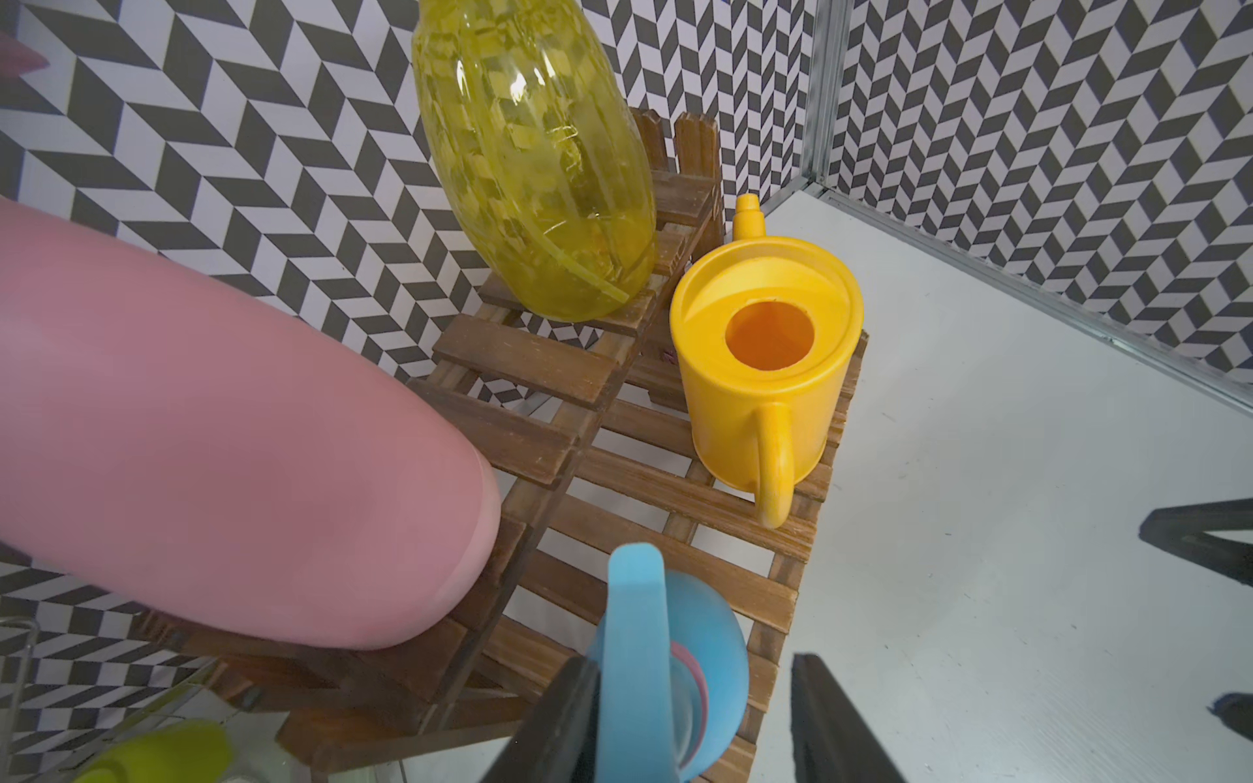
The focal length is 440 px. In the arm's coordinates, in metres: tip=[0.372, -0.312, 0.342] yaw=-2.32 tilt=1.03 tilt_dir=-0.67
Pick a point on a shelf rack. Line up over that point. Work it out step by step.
Shelf rack: pixel (523, 355)
Where the gripper would land: (653, 659)
Gap right in the picture: about -0.076 m
Gap up in the picture: about 0.136 m
Picture right, in the arm's axes = (cos(yaw), sin(yaw)) = (cos(-2.32), sin(-2.32)) = (-0.681, -0.732)
Picture up, in the arm's axes = (-sin(yaw), cos(yaw)) = (0.732, -0.681)
Move = gap right * picture right + gap up * picture up = -0.076 * (-0.681, -0.732) + 0.136 * (0.732, -0.681) = (0.151, -0.037) m
New position = tip + move = (0.372, -0.312) + (0.151, -0.037) = (0.523, -0.349) m
Length of the move = sqrt(0.151^2 + (-0.037)^2) = 0.155 m
Already lined up (within 0.02 m)? 0.155 >= 0.02, so no
